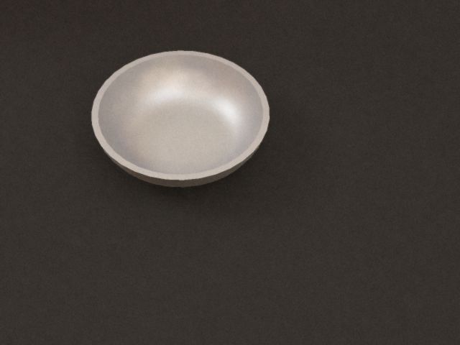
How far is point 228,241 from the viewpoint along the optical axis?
30.6 centimetres

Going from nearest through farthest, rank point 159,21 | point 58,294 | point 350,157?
point 58,294 < point 350,157 < point 159,21

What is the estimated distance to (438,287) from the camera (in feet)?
0.97

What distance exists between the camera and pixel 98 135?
0.31m

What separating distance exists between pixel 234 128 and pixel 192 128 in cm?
2.1

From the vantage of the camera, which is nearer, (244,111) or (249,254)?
(249,254)

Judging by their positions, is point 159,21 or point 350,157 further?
point 159,21

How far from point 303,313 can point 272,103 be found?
0.12 metres

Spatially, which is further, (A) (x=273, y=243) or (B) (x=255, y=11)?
(B) (x=255, y=11)

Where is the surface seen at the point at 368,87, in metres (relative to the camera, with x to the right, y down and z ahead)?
(0.074, -0.046, 0.369)

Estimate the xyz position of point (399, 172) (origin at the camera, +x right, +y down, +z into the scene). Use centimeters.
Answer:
(8.2, 0.0, 33.3)

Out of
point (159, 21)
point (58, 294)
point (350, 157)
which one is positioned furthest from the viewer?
point (159, 21)

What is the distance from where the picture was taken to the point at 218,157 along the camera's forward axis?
330 millimetres

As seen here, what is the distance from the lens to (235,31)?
395mm

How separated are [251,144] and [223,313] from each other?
0.08 m

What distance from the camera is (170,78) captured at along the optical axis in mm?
351

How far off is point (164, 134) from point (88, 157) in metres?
0.04

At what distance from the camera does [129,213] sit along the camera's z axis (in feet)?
1.03

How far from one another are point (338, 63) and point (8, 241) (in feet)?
0.65

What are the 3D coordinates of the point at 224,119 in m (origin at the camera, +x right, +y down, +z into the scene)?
(-0.003, -0.026, 0.345)

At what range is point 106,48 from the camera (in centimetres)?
38.3

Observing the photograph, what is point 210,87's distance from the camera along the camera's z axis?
0.35 meters
